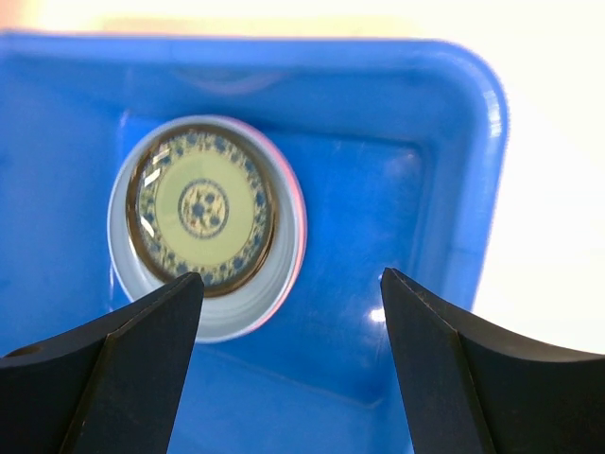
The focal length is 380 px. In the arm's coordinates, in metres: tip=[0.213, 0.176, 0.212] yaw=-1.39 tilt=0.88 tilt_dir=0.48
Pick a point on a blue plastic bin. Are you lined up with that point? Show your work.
Blue plastic bin: at (389, 128)
Where the gripper would land if lowered vertically: (372, 242)
Offset right in the picture ≈ 0.019 m
Offset up in the picture ≈ 0.089 m
Picture right, in the arm's axes = (cos(yaw), sin(yaw)) = (cos(-1.39), sin(-1.39)) = (0.180, -0.984)
Picture up, in the arm's axes = (-sin(yaw), cos(yaw)) = (0.984, 0.180)
Move = offset right · picture right + offset up · picture up = 0.019 · (0.180, -0.984) + 0.089 · (0.984, 0.180) = (0.091, -0.003) m
Target = tip + move = (0.213, 0.176) + (0.091, -0.003) = (0.304, 0.173) m
Length of the move = √(0.091² + (-0.003)²) = 0.091 m
Lined up (within 0.02 m)? 0.091 ≥ 0.02, so no
